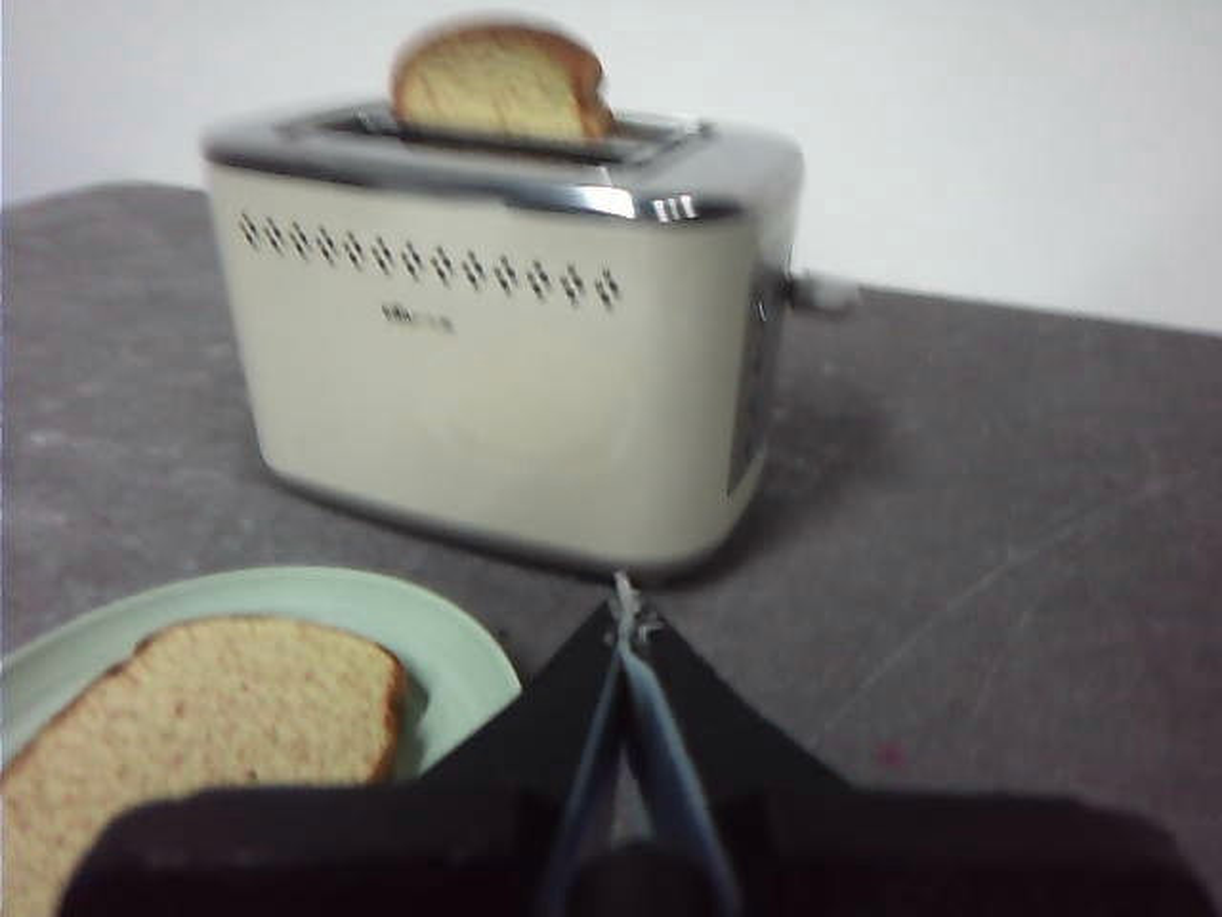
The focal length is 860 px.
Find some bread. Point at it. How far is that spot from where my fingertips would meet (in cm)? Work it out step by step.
Where the fingertips would meet: at (625, 622), depth ≈ 13.4 cm
Bread: at (485, 77), depth ≈ 36.9 cm
Ahead = object depth - fingertip depth = 36.9 - 13.4 = 23.5 cm
Right of the fingertips ≈ -6.0 cm
Down from the fingertips ≈ -18.7 cm
Total distance = √(ahead² + right² + down²) = √(23.5² + (-6.0)² + (-18.7)²) = 30.6 cm
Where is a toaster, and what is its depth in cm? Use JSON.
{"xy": [506, 342], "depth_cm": 33.2}
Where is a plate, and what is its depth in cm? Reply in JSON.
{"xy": [461, 673], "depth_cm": 32.5}
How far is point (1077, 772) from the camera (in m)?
0.312
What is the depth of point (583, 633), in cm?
11.6
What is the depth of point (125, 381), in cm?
54.7
